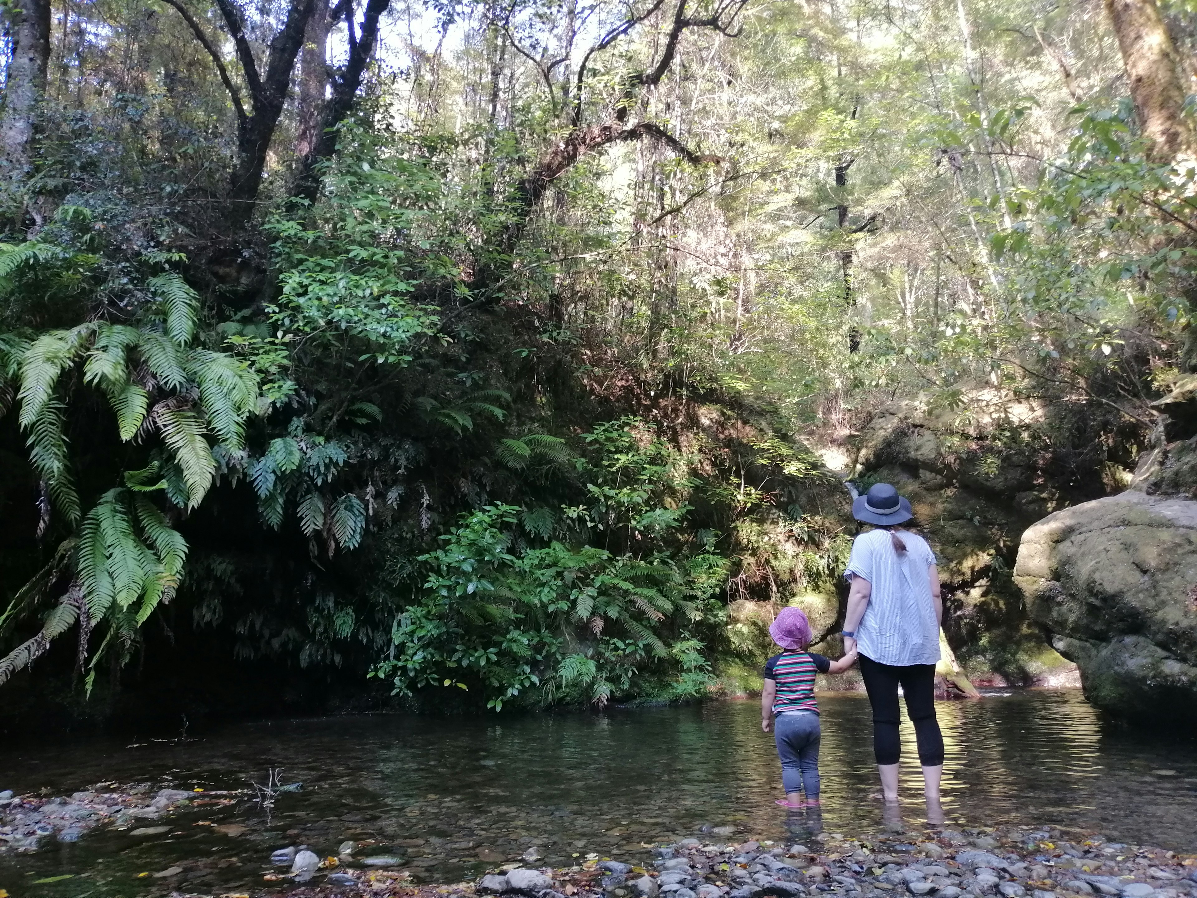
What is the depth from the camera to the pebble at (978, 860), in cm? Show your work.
Edge pixels: (954, 858), (1007, 861)
Physical size parallel to the image plane ≈ 21.9 cm
Size in pixels = √((1007 - 954)² + (861 - 858)²) = 53 px
Focal length ≈ 770 px
Distance = focal length × physical size / size in pixels = 770 × 21.9 / 53 = 318.2 cm
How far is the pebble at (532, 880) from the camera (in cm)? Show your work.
Edge pixels: (506, 879), (553, 884)
Physical size parallel to the image plane ≈ 18.7 cm
Size in pixels = √((553 - 506)² + (884 - 879)²) = 47 px
Distance = focal length × physical size / size in pixels = 770 × 18.7 / 47 = 306.4 cm
